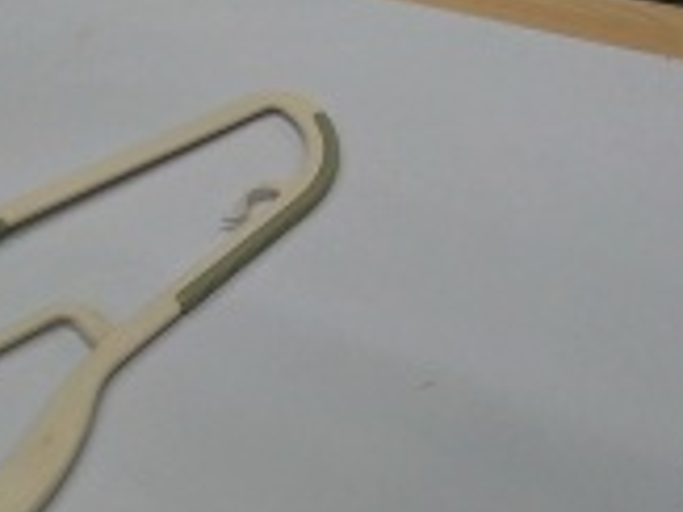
[request] When you look at this picture and think about how far things are from the camera, which would you say is nearer, point column 458, row 371 or point column 333, row 165? Tell me briefly.
[reply] Point column 458, row 371, it seems.
[request] Point column 52, row 337 and point column 643, row 52: which one is nearer to the camera? Tell me briefly.
[reply] Closer: point column 52, row 337
[request] How far from the camera would you say point column 39, row 287 is, in cm? Roughly is fine. Tell me briefly.
[reply] Approximately 29 cm.
[request] How far is point column 534, row 216 from where the picture was taken, in cm? Roughly is fine. Tell me briefly.
[reply] 32 cm, roughly.
[request] What's the depth of point column 282, row 211 in this frame, in cm? Roughly is fine. Answer in a sentence.
[reply] I'd estimate 32 cm.
